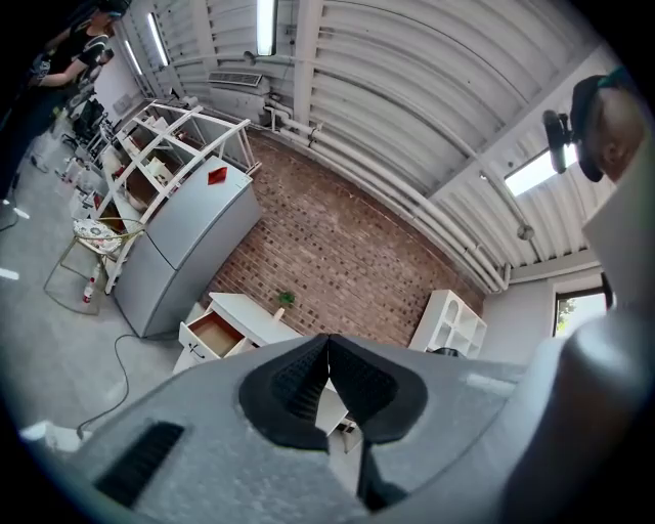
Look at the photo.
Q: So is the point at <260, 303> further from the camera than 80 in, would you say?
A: no
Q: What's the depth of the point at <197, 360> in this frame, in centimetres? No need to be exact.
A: Approximately 61 cm.
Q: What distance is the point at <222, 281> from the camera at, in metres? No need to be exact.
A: It's roughly 1.37 m from the lens.
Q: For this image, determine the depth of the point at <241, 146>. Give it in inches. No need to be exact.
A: Depth: 50 in.
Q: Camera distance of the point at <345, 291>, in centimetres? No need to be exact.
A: About 156 cm from the camera.
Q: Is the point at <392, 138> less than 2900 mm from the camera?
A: yes
